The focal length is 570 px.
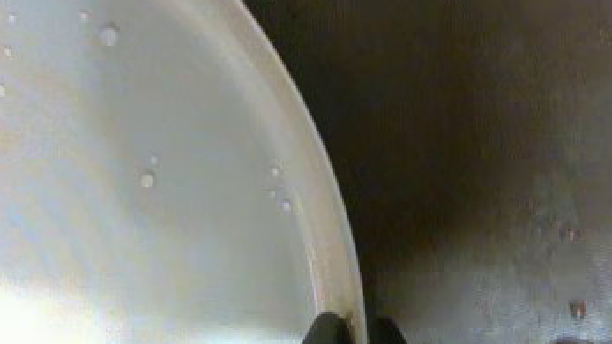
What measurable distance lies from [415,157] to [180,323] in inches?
2.17

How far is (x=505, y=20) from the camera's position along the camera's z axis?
9.2 cm

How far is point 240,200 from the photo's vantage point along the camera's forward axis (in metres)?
0.11

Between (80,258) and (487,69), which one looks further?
(80,258)

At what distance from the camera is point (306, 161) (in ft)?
0.34

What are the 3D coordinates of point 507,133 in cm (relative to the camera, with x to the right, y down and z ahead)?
(3.5, -0.7, 9.5)

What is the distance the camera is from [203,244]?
0.360ft

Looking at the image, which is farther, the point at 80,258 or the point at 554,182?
the point at 80,258

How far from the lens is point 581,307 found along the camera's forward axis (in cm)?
9.8

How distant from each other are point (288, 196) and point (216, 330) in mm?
30

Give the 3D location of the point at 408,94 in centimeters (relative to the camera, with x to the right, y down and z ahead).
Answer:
(1.8, -1.4, 9.8)

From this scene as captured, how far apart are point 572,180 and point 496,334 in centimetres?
3.1

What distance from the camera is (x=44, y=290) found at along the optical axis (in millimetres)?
119

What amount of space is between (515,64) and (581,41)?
0.01 meters

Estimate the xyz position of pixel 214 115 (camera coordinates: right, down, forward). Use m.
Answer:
(-0.016, -0.010, 0.105)

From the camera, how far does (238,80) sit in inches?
4.03

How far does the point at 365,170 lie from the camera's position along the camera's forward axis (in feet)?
0.33

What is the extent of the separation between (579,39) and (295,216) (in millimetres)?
58

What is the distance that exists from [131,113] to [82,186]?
0.02 m

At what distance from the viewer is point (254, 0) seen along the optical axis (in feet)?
0.33
